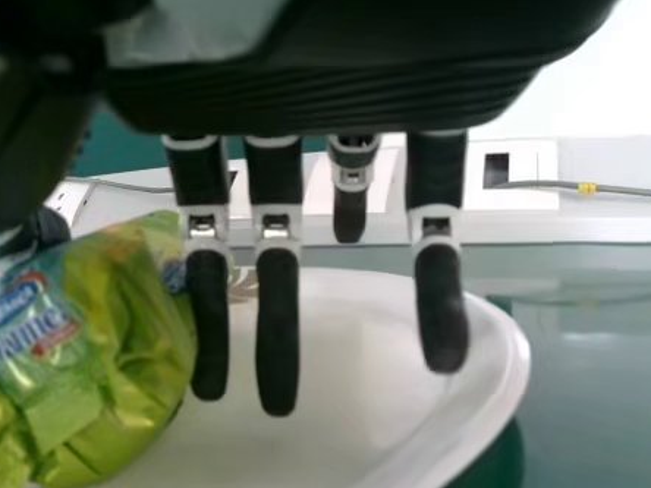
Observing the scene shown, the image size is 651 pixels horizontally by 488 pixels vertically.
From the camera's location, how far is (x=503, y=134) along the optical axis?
0.525 metres

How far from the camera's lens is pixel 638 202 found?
0.411 metres

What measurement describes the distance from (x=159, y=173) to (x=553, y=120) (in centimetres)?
45.2

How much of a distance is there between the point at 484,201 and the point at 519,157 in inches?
2.46

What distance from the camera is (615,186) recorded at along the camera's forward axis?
1.327 feet

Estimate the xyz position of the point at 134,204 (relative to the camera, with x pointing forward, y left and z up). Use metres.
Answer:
(0.632, 0.226, 0.049)

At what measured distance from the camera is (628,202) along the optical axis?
16.30 inches

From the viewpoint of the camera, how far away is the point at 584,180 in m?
0.439

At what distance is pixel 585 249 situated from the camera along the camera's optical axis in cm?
40.0

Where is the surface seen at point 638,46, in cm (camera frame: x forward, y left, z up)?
(46.8, -30.0, 19.3)

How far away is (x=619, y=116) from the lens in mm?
480

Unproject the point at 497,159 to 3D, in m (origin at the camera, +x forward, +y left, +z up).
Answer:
(0.490, -0.157, 0.079)

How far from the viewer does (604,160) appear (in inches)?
17.87

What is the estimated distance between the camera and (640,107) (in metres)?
0.473
